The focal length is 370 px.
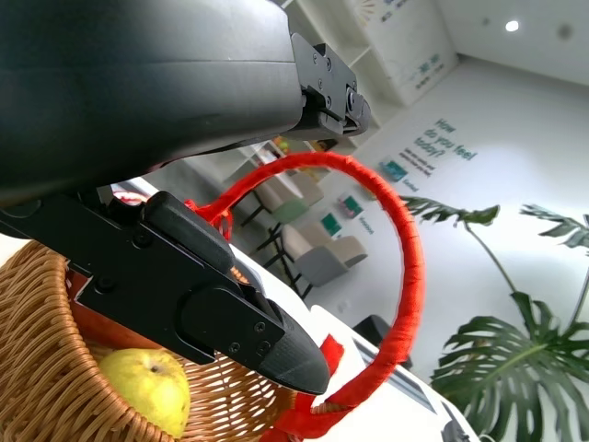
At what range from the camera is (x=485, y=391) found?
1.231 m

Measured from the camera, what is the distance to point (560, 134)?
8.909ft

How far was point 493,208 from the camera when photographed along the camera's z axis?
1.876m

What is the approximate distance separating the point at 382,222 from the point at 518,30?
6.241 feet

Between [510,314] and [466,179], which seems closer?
[510,314]

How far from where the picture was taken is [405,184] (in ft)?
11.516

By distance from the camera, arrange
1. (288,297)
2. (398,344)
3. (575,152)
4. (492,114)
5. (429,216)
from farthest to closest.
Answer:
(492,114) → (575,152) → (429,216) → (288,297) → (398,344)

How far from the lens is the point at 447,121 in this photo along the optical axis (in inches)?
140.32

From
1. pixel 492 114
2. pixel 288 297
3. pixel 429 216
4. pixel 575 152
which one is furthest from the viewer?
pixel 492 114

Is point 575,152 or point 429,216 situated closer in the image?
point 429,216

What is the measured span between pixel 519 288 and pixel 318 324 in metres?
2.207

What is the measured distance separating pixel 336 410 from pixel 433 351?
2678mm

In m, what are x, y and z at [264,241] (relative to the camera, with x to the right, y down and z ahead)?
(-0.330, 0.196, 3.462)

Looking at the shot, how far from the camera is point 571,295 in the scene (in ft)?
7.084

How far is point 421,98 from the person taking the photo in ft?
13.058

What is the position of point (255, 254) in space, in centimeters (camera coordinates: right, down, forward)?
(-38.0, 28.9, 315.0)

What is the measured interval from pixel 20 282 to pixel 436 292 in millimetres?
2875

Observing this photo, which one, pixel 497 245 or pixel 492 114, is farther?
pixel 492 114

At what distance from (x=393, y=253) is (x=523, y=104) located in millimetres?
1671

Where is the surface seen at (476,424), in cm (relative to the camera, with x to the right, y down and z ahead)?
(57.2, 65.7, 116.8)

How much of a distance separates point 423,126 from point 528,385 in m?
2.994

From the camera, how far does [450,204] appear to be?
120.64 inches

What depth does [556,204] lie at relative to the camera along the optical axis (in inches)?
97.99
